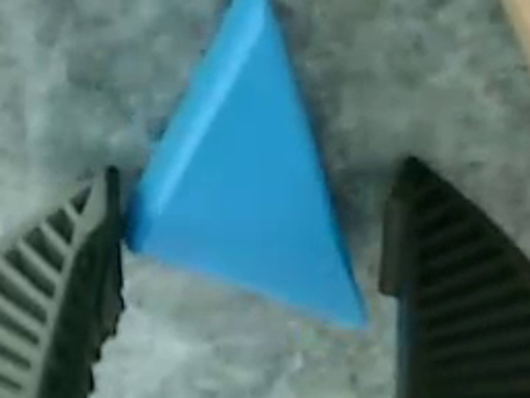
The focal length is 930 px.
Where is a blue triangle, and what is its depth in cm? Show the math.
Position in the image: (229, 205)
Endpoints: (132, 204), (316, 149)
Apparent span = √((316 − 132)² + (204 − 149)²) = 192 px
Real span ≈ 2.3 cm
Depth = focal length × real span / apparent span = 930 × 2.3 / 192 = 11.1 cm
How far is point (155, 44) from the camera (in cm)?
10.6
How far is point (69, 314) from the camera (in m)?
0.097
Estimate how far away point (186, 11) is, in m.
0.105
